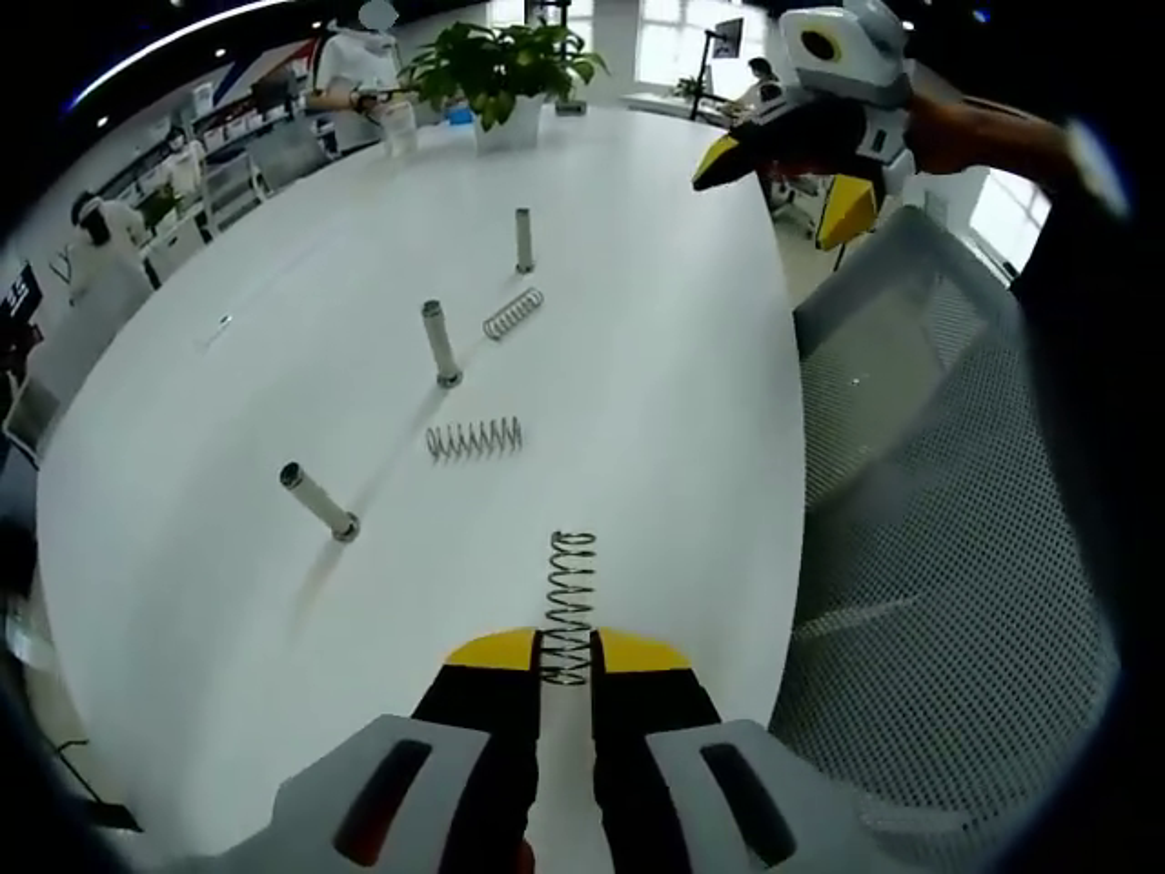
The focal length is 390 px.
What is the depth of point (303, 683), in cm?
13.1
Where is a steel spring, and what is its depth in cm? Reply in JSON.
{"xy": [479, 437], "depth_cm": 21.3}
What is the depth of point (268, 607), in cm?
15.0
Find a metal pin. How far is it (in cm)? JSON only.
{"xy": [346, 527], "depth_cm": 17.2}
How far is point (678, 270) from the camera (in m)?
0.322
